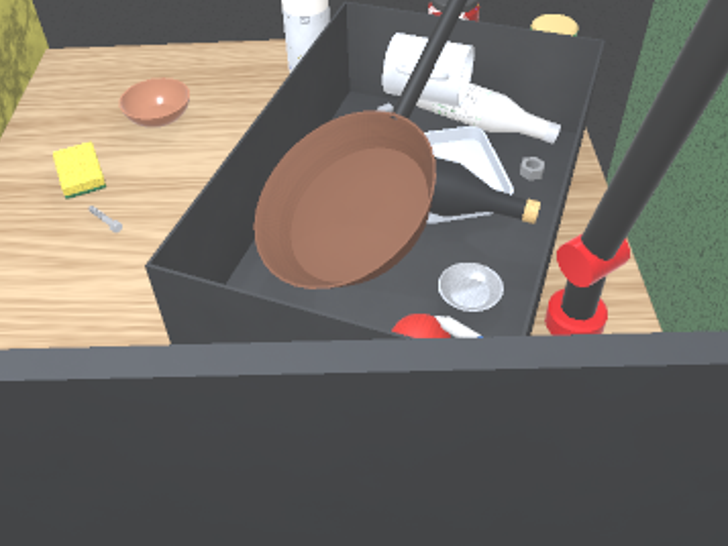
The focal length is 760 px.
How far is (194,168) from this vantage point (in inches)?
46.53

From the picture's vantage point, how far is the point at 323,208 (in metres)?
0.943

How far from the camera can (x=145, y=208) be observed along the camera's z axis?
1.121 metres

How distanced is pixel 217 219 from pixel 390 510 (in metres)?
0.534

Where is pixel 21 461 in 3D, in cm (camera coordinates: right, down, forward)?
(-19.9, 10.9, 44.3)

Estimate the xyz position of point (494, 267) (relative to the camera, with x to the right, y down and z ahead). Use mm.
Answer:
(173, -7, 1024)

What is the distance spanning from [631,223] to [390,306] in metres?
0.323

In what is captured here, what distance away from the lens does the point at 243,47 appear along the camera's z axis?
1416mm

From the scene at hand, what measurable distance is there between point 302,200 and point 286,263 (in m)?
0.101

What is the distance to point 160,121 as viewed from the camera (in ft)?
3.984

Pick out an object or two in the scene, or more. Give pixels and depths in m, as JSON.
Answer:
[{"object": "mug", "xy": [443, 74], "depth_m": 1.035}, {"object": "bottle", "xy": [494, 115], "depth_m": 1.144}, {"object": "bowl", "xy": [156, 102], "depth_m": 1.291}, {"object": "pan", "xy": [353, 188], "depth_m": 0.934}]

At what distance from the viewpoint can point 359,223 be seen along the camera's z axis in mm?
905

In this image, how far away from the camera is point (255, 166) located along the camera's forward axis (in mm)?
1011

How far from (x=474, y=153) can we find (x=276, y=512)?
0.795 metres

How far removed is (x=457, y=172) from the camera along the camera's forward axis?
1.004m
